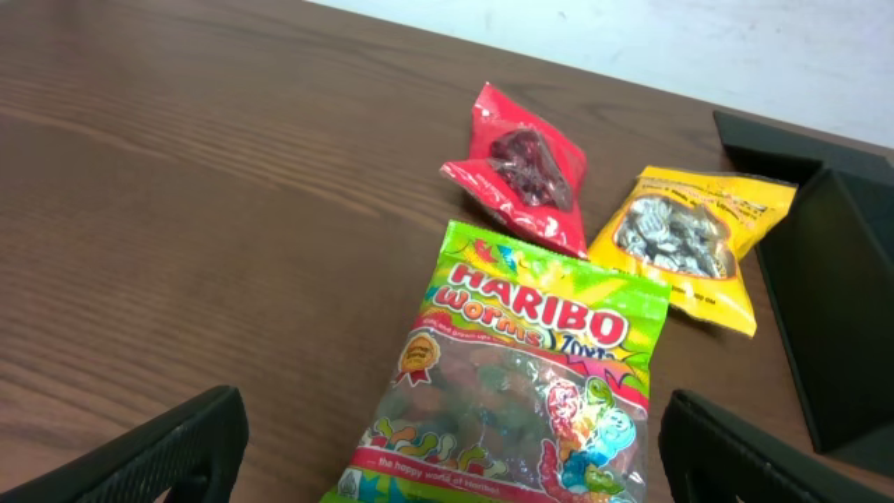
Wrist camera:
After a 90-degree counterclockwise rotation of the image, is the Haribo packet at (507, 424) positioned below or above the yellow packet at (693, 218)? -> below
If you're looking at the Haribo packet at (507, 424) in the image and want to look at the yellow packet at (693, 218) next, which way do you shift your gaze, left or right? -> right
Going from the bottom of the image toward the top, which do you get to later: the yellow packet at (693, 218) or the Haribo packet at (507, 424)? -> the yellow packet
